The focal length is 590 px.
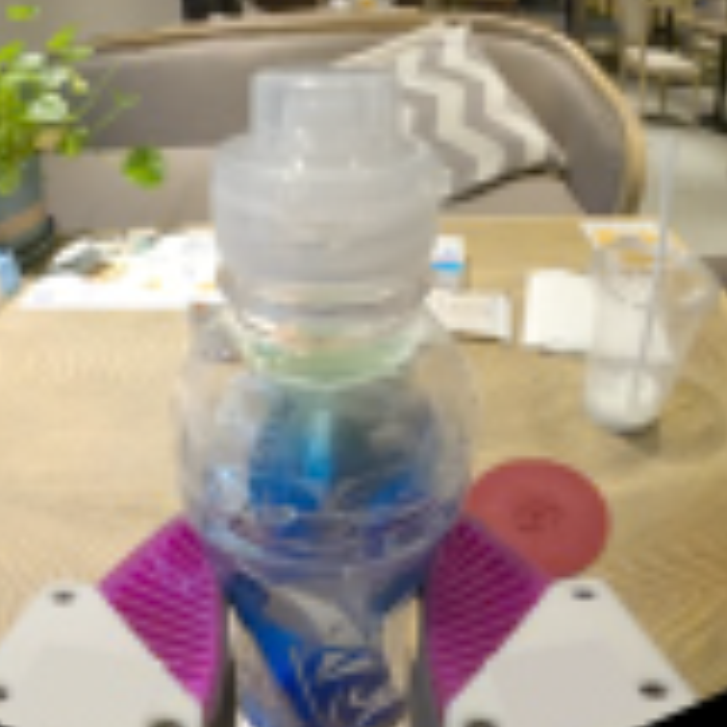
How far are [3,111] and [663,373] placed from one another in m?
0.622

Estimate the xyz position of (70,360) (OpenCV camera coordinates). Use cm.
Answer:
(-24.5, 0.4, 45.4)

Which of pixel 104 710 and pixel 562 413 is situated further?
pixel 562 413

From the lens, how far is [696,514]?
1.052ft

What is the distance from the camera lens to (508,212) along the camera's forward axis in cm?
112.2

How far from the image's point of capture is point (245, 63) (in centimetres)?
136.4

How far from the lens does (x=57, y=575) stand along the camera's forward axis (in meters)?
0.295

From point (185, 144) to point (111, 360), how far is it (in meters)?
1.210

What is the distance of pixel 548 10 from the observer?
510.5cm

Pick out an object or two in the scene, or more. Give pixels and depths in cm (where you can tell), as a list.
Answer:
- small red disc (555, 521): 33.0 cm
- clear glass (629, 333)
- clear plastic water bottle (319, 400)

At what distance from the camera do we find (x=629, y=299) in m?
0.330

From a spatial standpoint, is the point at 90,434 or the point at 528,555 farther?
the point at 90,434

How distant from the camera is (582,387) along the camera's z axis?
0.423m

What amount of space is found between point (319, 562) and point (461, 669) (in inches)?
1.15

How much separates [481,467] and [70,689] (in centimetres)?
32.1

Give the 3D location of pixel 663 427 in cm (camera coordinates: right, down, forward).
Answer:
(21.4, 5.3, 38.2)

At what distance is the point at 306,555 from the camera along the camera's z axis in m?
0.091

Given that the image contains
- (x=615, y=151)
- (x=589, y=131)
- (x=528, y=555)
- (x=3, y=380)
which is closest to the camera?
(x=528, y=555)
